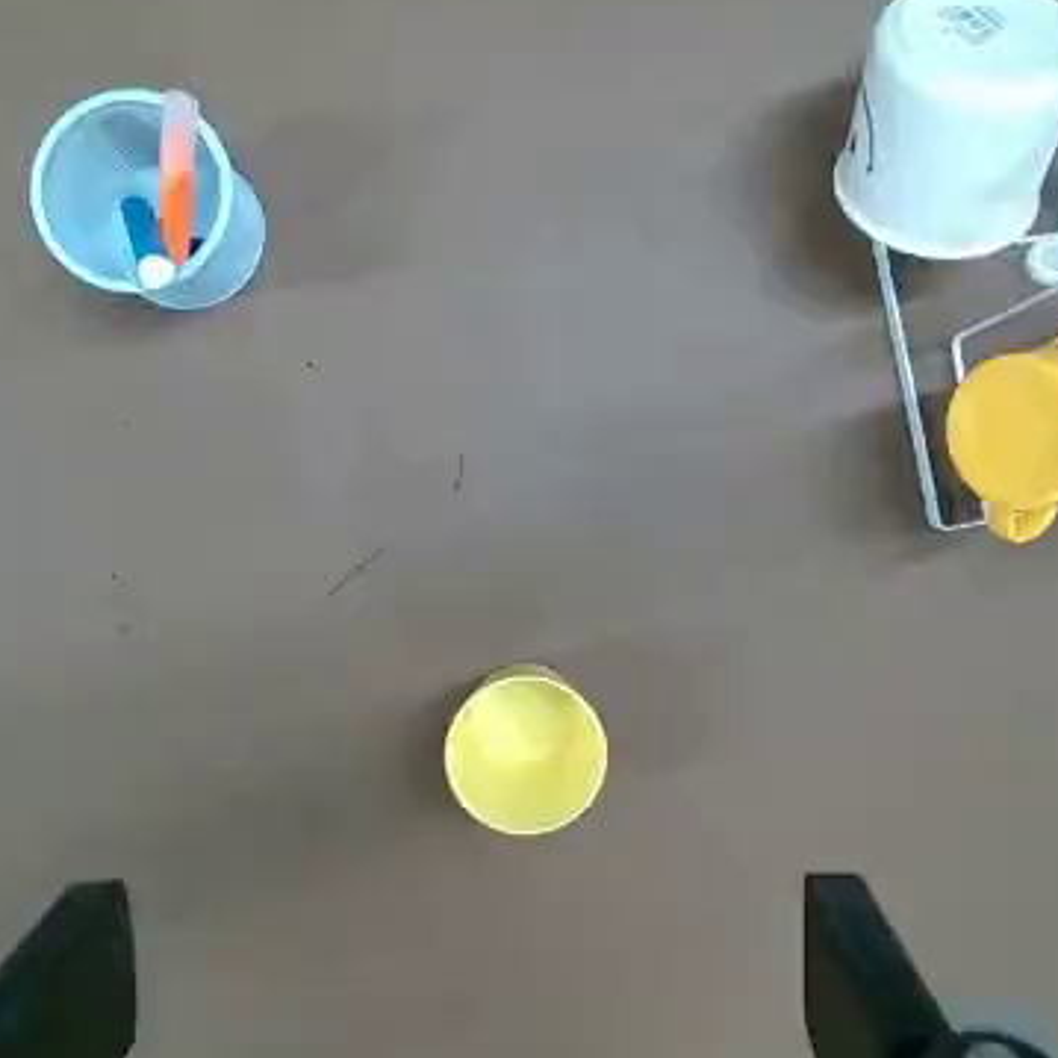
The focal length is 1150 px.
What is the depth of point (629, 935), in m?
0.62
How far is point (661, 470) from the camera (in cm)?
61.5
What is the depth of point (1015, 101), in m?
0.45
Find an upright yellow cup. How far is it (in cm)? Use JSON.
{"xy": [529, 752], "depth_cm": 60.9}
